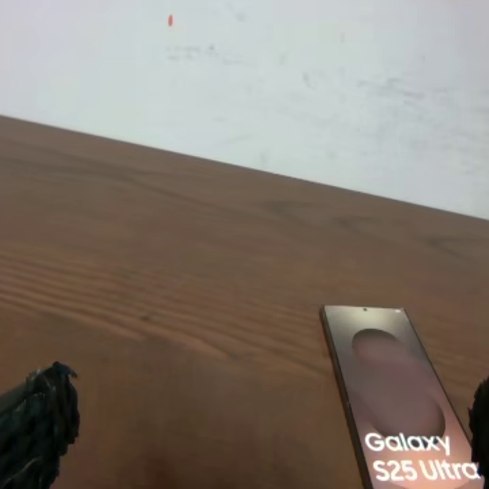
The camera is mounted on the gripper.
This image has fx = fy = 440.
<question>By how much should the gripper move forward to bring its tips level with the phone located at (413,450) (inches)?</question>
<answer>4.6 inches.</answer>
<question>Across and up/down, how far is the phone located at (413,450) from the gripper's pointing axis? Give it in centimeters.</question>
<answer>Right by 8.5 centimeters and down by 16.0 centimeters.</answer>
